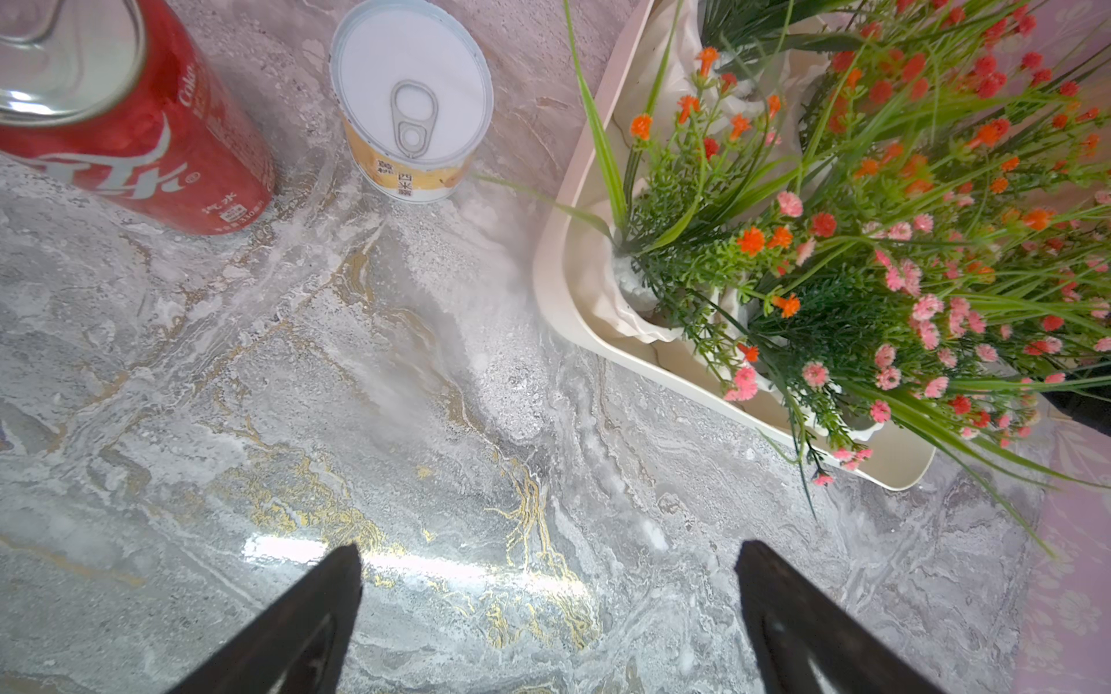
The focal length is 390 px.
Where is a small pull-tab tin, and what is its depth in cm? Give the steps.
Location: (411, 128)
Edge pixels: (393, 119), (436, 119)
Span in the image = 436 − 393 = 43 px
True span ≈ 2.0 cm
Depth = focal length × true span ÷ span in the image = 390 × 2.0 ÷ 43 = 18.1 cm
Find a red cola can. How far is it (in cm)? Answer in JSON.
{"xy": [121, 117], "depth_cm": 11.3}
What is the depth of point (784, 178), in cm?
15.6
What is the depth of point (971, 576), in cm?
48.7
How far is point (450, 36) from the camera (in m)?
0.193
